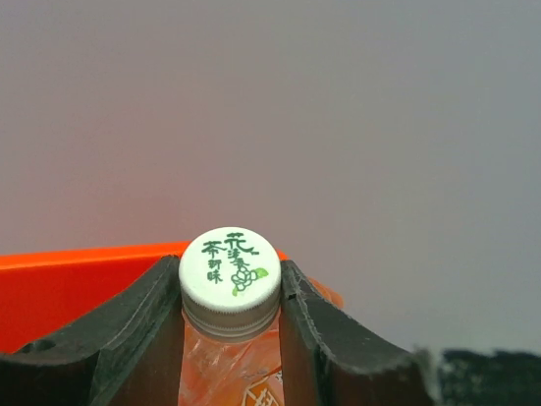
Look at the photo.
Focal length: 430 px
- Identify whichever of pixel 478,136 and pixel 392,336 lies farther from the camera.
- Pixel 392,336.
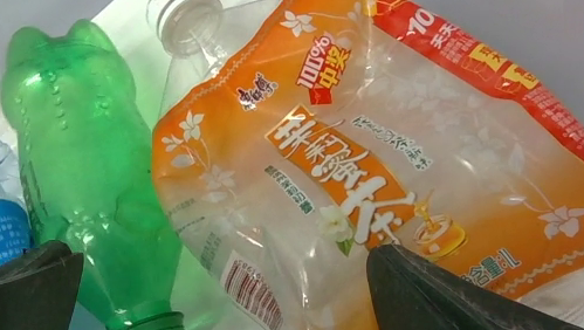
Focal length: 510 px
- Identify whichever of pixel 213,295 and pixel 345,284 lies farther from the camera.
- Pixel 213,295.
